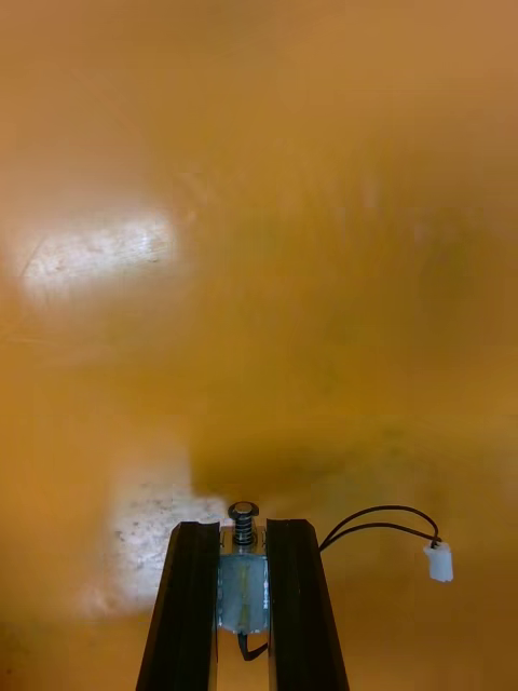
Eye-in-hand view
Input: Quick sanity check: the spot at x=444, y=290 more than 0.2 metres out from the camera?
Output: No
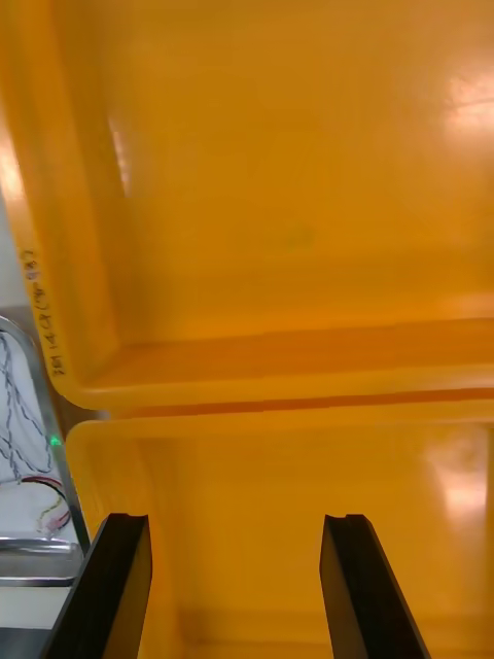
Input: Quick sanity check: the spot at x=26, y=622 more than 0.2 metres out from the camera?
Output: Yes
